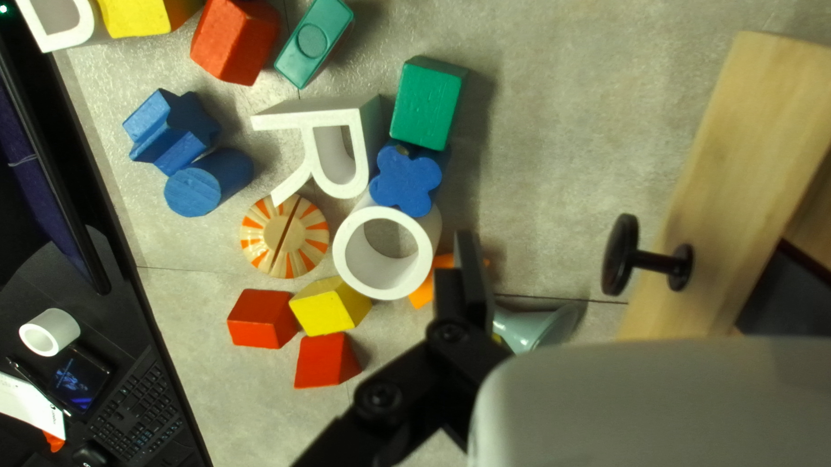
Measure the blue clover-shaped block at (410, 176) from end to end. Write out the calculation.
Real size ≈ 3.5 cm
Opposite edges: (377, 166), (438, 185)
Apparent size = √((438 - 377)² + (185 - 166)²) = 64 px
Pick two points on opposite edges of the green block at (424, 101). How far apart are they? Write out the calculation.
Real size ≈ 3.1 cm
Opposite edges: (398, 94), (455, 110)
Apparent size = √((455 - 398)² + (110 - 94)²) = 59 px
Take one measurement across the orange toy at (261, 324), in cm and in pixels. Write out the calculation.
Real size ≈ 4.3 cm
Opposite edges: (260, 346), (264, 290)
Apparent size = √((264 - 260)² + (346 - 290)²) = 56 px
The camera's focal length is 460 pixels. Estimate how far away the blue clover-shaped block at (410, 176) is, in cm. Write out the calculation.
Distance from the camera = focal length × real size / apparent size = 460 × 3.5 / 64 = 25.2 cm
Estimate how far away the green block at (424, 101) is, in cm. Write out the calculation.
Distance from the camera = focal length × real size / apparent size = 460 × 3.1 / 59 = 24.2 cm
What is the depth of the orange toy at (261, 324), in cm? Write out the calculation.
Distance from the camera = focal length × real size / apparent size = 460 × 4.3 / 56 = 35.3 cm
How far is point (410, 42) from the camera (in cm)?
25.9
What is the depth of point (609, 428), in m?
0.067
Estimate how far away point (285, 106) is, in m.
0.269
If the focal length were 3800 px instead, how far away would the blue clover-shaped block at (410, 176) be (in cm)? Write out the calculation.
Distance from the camera = focal length × real size / apparent size = 3800 × 3.5 / 64 = 207.8 cm
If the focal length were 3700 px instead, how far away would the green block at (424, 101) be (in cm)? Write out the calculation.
Distance from the camera = focal length × real size / apparent size = 3700 × 3.1 / 59 = 194.4 cm
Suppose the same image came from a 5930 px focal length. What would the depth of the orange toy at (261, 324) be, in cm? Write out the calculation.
Distance from the camera = focal length × real size / apparent size = 5930 × 4.3 / 56 = 455.3 cm
